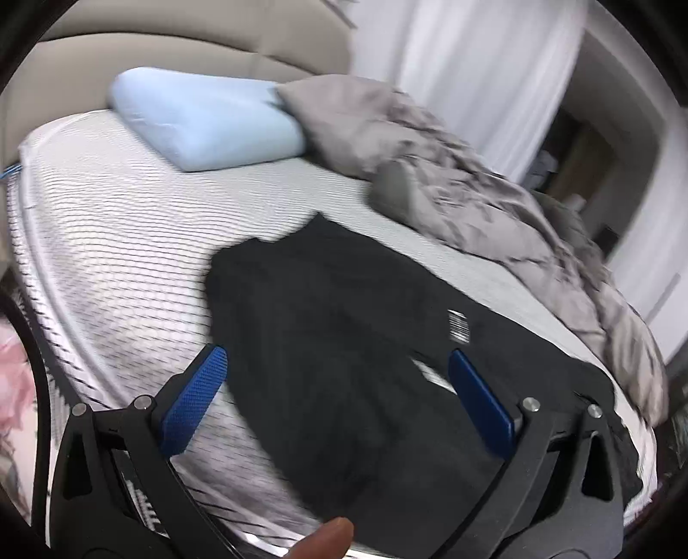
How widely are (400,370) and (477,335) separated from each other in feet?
0.56

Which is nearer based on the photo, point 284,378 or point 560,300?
point 284,378

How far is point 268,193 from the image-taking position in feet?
1.41

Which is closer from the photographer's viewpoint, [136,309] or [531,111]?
[136,309]

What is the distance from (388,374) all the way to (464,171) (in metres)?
0.81

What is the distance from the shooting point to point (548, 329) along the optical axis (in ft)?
1.69

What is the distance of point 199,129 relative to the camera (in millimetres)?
360

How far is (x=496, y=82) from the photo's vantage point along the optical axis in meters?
1.15

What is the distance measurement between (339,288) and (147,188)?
0.966ft

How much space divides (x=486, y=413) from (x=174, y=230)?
31.6cm

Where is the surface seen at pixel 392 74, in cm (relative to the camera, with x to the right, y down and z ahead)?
(36.6, -129.3, 136.3)

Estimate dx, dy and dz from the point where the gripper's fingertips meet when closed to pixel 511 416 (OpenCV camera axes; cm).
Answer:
(5.4, 1.0, -7.1)

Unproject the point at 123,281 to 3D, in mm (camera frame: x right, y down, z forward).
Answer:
(-191, 8, 182)

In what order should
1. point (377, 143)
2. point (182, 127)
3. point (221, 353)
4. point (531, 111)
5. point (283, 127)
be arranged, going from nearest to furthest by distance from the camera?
1. point (221, 353)
2. point (182, 127)
3. point (283, 127)
4. point (377, 143)
5. point (531, 111)

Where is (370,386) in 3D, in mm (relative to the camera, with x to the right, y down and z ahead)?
(29, 96, 209)

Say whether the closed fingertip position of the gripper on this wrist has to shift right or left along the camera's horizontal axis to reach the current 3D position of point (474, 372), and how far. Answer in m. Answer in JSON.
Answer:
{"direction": "right", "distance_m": 0.053}

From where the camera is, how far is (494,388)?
0.07m

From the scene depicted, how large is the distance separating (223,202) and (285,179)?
0.19 meters

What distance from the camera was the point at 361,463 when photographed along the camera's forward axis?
15.8cm

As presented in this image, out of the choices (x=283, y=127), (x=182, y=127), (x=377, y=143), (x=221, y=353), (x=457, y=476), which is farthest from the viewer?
(x=377, y=143)

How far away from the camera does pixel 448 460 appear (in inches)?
6.94

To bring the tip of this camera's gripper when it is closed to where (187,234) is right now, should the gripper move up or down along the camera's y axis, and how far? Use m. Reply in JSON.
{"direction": "up", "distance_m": 0.078}

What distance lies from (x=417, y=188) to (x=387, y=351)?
47.0 cm

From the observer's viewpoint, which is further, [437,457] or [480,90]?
[480,90]

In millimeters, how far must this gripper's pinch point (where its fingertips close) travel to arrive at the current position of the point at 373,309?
169

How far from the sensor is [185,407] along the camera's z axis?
0.07m

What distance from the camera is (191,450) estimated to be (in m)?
0.12
